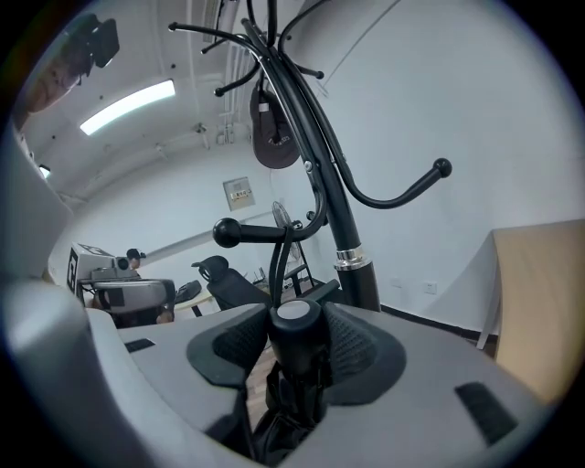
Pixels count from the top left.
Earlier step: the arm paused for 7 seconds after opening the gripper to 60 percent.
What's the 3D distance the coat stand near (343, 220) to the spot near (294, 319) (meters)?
0.118 m
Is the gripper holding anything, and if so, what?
No, nothing is clearly held.
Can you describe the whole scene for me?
This is a wide, rounded view of a room with pale walls and a long bright ceiling light, seen from low down. A black rack with curved arms rises in the middle, and a wooden-coloured piece of furniture stands at the right. Someone in a dark cap and a dark office chair can be seen further back on the left.
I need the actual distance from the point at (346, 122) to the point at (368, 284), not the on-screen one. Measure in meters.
1.215 m
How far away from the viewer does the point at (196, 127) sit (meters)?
1.513 m
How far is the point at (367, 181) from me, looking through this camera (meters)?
0.923 m
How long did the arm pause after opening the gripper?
The arm paused for 7 seconds.
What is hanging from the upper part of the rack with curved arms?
A dark cap hangs from the upper part of the rack.
